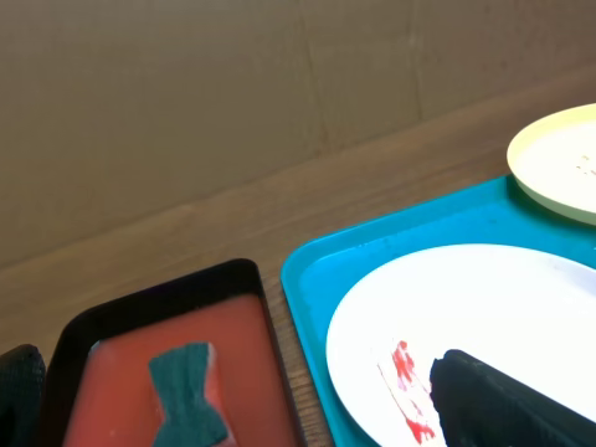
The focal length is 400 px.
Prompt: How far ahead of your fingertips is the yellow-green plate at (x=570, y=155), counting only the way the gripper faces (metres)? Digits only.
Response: 0.297

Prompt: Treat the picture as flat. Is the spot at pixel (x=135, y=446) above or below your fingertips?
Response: below

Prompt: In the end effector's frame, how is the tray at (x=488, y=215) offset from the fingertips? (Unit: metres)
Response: right 0.229, down 0.083 and forward 0.265

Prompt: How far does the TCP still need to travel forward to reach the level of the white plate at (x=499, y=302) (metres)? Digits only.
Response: 0.158

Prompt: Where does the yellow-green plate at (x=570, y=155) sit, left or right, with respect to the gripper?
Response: right

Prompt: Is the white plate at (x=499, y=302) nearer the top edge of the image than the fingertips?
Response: yes

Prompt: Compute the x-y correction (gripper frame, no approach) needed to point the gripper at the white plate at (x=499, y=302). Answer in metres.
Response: right 0.183 and down 0.100

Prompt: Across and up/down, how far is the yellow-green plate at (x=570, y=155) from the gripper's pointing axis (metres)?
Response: right 0.312 and down 0.035

